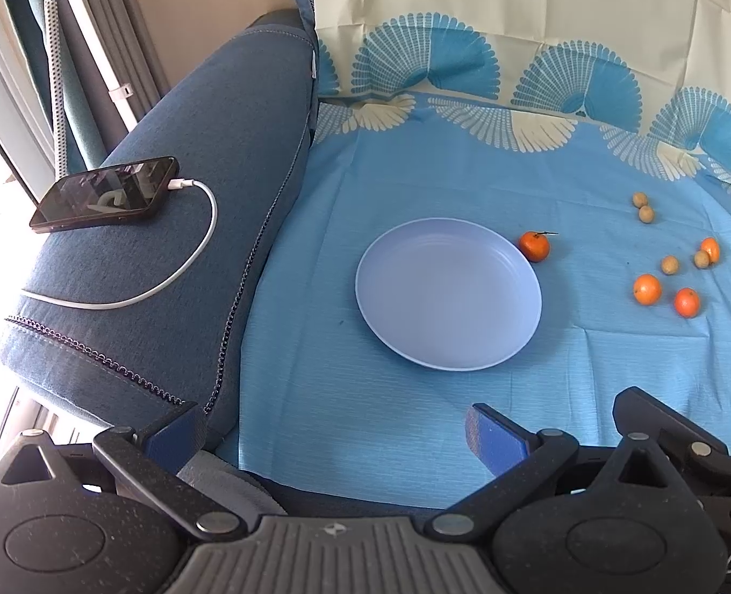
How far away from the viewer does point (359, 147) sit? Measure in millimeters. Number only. 580
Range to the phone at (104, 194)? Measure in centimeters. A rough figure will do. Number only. 30
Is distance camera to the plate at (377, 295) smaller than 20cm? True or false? False.
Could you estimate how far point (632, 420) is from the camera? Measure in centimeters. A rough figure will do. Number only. 11
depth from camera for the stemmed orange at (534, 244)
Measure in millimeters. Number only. 442
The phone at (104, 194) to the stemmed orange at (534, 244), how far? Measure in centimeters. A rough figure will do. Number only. 46
